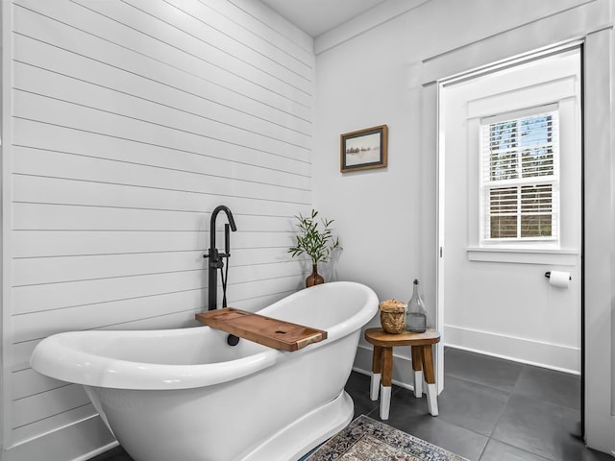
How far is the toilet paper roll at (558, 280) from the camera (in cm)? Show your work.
Opposite edges: (548, 279), (570, 279)
True span ≈ 16.8 cm
Span in pixels = 570 - 548 = 22 px
Focal length ≈ 340 px
Depth = focal length * true span / span in pixels = 340 * 16.8 / 22 = 259.6 cm
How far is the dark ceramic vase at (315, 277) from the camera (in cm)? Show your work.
Opposite edges: (314, 263), (314, 285)
True span ≈ 17.9 cm
Span in pixels = 285 - 263 = 22 px
Depth = focal length * true span / span in pixels = 340 * 17.9 / 22 = 276.6 cm
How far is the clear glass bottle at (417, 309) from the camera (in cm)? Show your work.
Opposite edges: (416, 278), (416, 332)
True span ≈ 34.2 cm
Span in pixels = 332 - 278 = 54 px
Depth = focal length * true span / span in pixels = 340 * 34.2 / 54 = 215.3 cm
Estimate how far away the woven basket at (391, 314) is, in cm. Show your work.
Opposite edges: (392, 298), (392, 334)
True span ≈ 21.6 cm
Span in pixels = 334 - 298 = 36 px
Depth = focal length * true span / span in pixels = 340 * 21.6 / 36 = 204.0 cm
